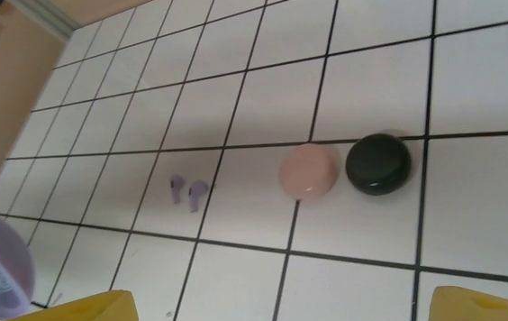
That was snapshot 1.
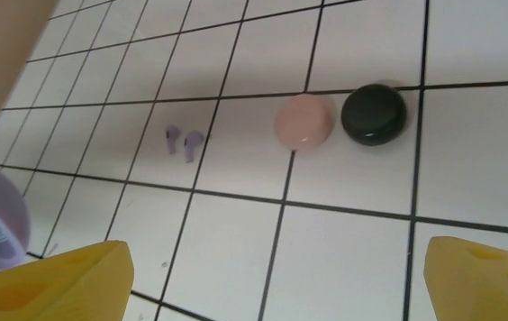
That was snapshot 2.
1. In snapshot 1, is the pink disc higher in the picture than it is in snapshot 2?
no
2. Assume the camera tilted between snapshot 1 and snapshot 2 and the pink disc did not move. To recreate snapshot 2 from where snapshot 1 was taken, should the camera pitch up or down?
down
